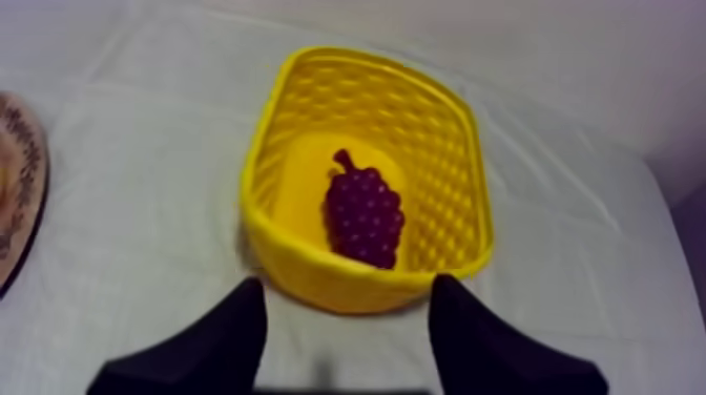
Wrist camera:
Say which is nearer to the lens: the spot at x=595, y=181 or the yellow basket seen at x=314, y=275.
the yellow basket seen at x=314, y=275
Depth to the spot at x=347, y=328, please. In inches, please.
about 12.5 in
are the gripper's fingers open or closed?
open
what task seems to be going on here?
moving toy fruit in or out of a container
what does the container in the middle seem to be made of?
plastic
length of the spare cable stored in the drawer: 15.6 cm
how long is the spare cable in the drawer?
15.6 cm
